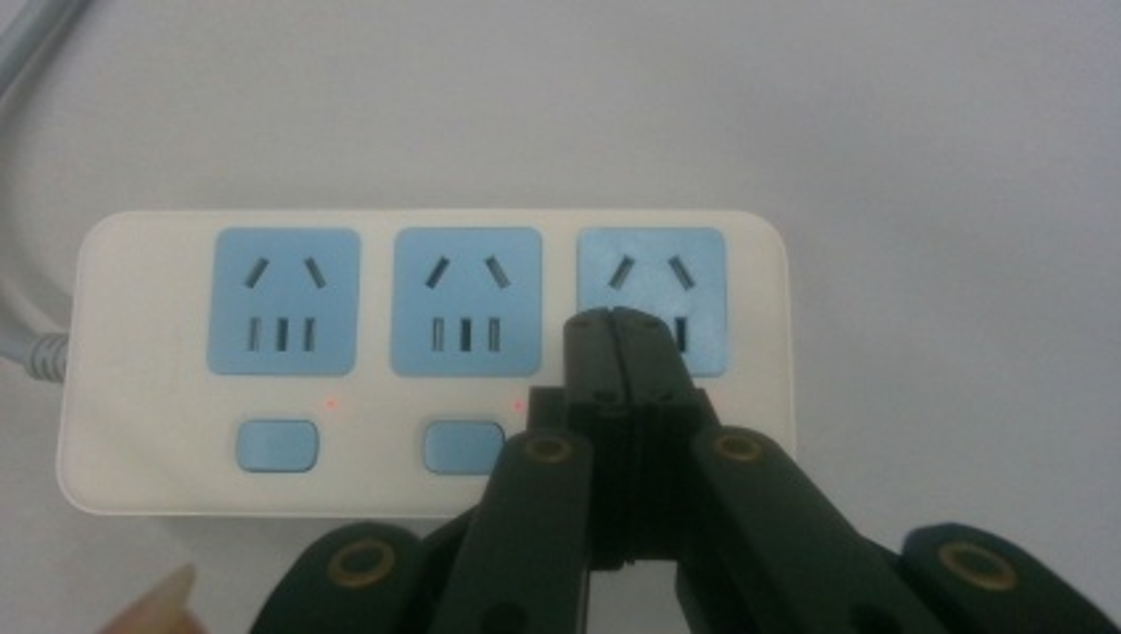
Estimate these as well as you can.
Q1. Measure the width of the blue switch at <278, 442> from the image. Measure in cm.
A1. 1.1

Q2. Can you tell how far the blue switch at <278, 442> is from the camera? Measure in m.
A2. 0.127

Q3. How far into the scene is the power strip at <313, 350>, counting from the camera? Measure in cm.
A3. 13.0

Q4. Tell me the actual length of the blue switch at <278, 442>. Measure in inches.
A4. 0.7

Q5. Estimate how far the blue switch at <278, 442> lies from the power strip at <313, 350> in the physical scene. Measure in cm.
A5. 2.2

